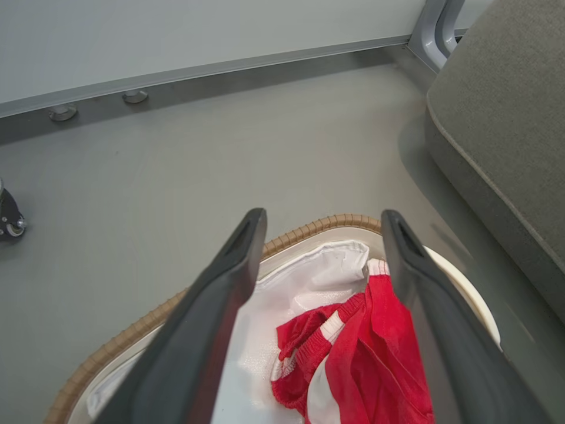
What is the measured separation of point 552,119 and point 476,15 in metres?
0.528

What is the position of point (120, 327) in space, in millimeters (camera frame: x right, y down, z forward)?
(-176, 126, 335)

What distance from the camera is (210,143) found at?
467 mm

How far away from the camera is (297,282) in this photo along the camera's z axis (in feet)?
0.944

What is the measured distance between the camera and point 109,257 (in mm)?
370

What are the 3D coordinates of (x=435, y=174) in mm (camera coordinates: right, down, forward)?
(272, -67, 478)

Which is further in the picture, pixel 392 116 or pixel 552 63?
pixel 392 116

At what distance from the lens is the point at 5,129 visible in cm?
44.4

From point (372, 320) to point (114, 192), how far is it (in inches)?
14.48

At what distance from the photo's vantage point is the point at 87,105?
0.482 m

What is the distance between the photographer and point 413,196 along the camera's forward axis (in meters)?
0.453

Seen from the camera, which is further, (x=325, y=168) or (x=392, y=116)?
(x=392, y=116)

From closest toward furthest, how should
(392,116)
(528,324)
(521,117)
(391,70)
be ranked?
(521,117) → (528,324) → (392,116) → (391,70)

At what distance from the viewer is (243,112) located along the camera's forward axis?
506 millimetres

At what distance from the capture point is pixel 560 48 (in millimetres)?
228

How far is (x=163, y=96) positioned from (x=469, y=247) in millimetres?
563

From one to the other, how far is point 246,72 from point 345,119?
21.3 centimetres

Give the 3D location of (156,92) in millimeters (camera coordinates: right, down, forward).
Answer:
(-215, -207, 511)

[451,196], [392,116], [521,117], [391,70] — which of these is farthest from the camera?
[391,70]

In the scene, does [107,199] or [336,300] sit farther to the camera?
[107,199]

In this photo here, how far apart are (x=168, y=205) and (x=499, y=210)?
441 mm

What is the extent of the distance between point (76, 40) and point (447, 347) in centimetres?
46.1

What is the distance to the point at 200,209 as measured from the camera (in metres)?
0.410
